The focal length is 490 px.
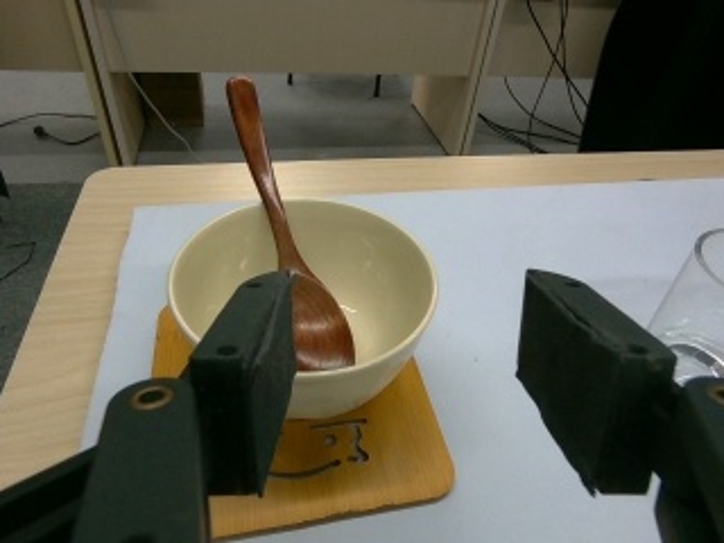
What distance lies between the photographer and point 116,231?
0.378 meters

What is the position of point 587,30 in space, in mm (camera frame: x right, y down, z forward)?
(754, -806, 1623)

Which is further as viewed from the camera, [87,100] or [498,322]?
[87,100]

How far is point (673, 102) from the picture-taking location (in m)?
1.388

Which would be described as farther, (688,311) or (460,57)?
(460,57)

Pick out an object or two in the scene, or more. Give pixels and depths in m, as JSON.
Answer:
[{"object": "round cream bowl", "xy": [376, 288], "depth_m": 0.272}, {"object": "glossy reddish-brown wooden spoon", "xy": [288, 247], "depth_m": 0.255}, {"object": "square light-wood coaster", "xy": [365, 464], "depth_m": 0.226}]

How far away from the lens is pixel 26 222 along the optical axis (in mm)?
1382

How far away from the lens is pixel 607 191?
1.469ft

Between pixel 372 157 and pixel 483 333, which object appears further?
pixel 372 157

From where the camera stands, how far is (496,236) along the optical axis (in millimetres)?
380

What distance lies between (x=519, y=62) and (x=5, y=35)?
60.82 inches

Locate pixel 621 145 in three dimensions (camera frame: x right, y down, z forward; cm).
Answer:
(85.2, -41.3, 159.5)

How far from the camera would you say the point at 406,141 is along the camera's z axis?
1991mm

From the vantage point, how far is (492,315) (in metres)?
0.312

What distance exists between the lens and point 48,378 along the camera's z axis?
274mm

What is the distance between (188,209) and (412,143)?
169.7 cm

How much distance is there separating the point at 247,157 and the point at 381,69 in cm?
147.3

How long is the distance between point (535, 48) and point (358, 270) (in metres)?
1.663
